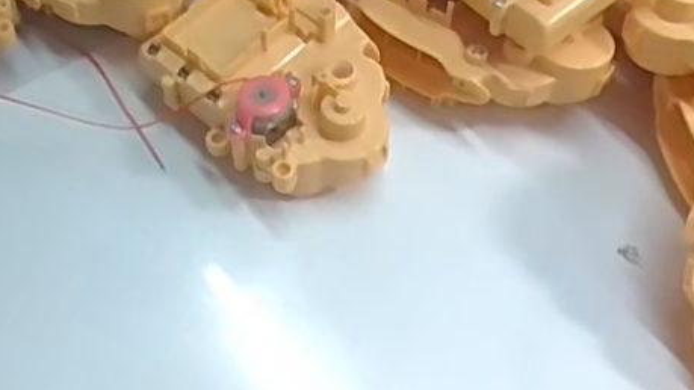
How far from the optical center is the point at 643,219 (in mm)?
326

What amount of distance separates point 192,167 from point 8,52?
0.299ft

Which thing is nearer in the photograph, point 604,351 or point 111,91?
point 604,351

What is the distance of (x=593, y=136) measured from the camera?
13.58 inches

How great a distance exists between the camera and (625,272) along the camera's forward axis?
313mm

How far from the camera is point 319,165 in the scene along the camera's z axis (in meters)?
0.300

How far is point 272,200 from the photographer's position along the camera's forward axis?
31.4 centimetres

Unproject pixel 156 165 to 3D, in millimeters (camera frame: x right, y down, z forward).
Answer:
(-73, -11, 320)

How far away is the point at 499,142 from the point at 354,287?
0.089m

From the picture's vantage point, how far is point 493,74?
12.64 inches

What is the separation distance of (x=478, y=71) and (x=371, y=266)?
0.085m

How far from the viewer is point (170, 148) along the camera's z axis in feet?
1.061

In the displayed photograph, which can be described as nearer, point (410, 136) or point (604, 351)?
point (604, 351)

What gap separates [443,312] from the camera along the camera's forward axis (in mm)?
302

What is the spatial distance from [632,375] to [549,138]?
0.101 meters

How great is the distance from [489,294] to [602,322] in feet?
0.133

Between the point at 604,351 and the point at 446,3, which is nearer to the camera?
the point at 604,351

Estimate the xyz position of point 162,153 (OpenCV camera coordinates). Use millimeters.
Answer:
(-71, -16, 322)

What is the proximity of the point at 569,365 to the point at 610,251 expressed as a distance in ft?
0.164

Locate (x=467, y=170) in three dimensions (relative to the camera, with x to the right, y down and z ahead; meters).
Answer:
(0.048, -0.010, 0.334)

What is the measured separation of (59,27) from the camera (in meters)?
0.340
